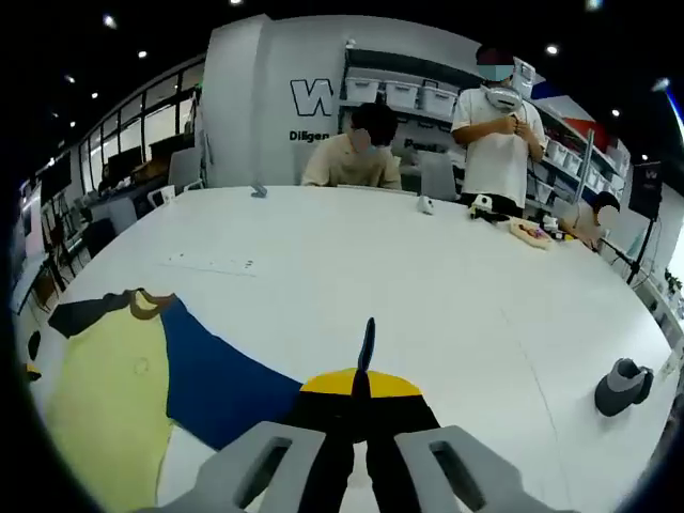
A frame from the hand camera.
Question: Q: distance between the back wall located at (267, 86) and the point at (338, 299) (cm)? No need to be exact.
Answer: 274 centimetres.

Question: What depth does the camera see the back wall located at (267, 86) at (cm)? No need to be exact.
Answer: 182 centimetres.

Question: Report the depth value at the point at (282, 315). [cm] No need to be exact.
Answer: 32 centimetres.

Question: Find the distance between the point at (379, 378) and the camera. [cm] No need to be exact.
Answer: 10 centimetres.

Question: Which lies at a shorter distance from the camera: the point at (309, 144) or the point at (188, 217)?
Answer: The point at (188, 217).

